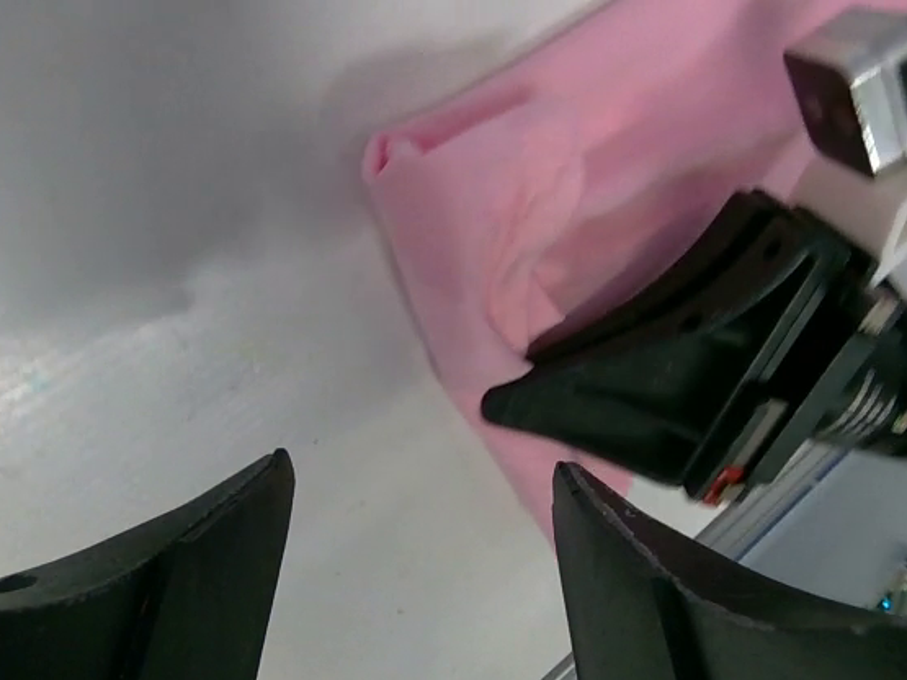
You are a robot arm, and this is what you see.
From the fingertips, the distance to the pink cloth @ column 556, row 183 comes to 4.5 inches.
